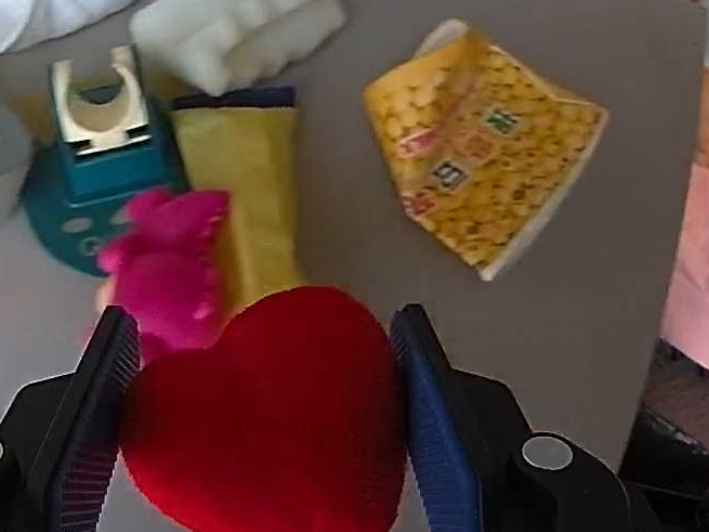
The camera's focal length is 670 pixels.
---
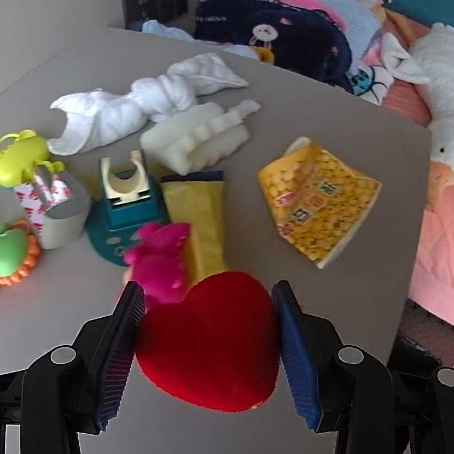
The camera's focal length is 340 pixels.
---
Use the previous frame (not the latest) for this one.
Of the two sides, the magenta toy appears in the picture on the left.
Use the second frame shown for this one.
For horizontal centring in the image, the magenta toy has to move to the right.
